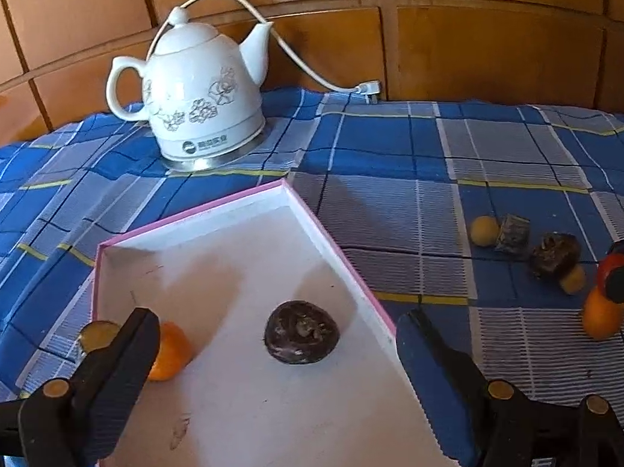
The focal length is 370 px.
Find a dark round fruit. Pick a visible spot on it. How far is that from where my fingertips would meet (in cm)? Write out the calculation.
Where the fingertips would meet: pixel (276, 308), depth ≈ 13.1 cm
Dark round fruit: pixel (302, 332), depth ≈ 21.7 cm
Ahead = object depth - fingertip depth = 21.7 - 13.1 = 8.6 cm
Right of the fingertips ≈ 1.6 cm
Down from the fingertips ≈ 3.8 cm
Distance = √(ahead² + right² + down²) = √(8.6² + 1.6² + 3.8²) = 9.5 cm
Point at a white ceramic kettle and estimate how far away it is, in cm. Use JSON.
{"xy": [202, 106], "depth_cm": 40.9}
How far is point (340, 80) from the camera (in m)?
0.561
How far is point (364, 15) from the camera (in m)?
0.485
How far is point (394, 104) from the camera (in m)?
0.519
